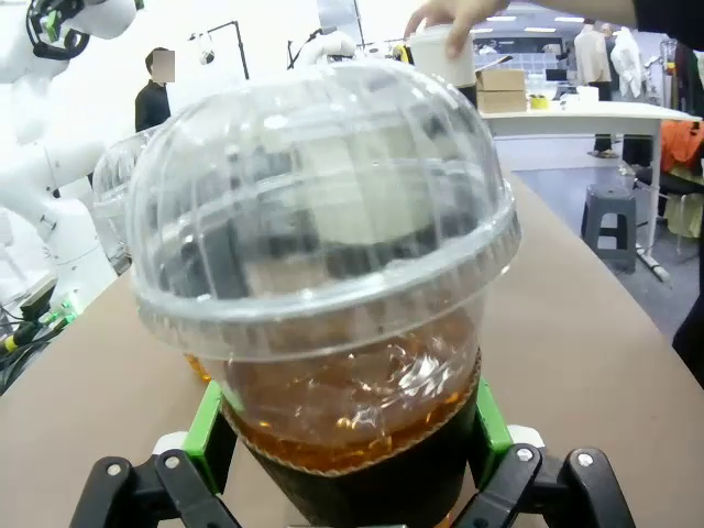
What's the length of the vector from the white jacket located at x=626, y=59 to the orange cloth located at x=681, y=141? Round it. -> About 157cm apart.
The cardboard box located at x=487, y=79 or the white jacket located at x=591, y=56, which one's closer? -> Looks like the cardboard box.
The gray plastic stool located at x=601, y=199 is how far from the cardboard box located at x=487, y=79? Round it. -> Straight line: 93cm.
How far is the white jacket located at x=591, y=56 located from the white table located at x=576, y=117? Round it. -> I get 339cm.
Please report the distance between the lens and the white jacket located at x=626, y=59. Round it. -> It's roughly 272cm from the lens.
